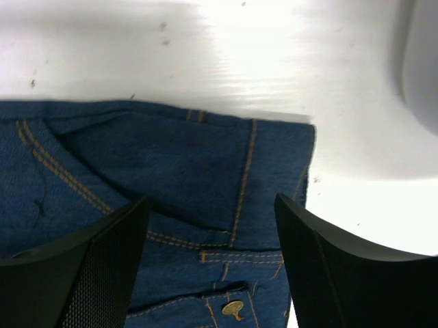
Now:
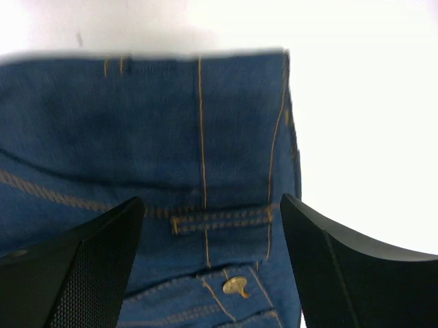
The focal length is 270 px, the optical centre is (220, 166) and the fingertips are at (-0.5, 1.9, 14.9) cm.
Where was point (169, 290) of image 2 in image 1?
[174, 307]
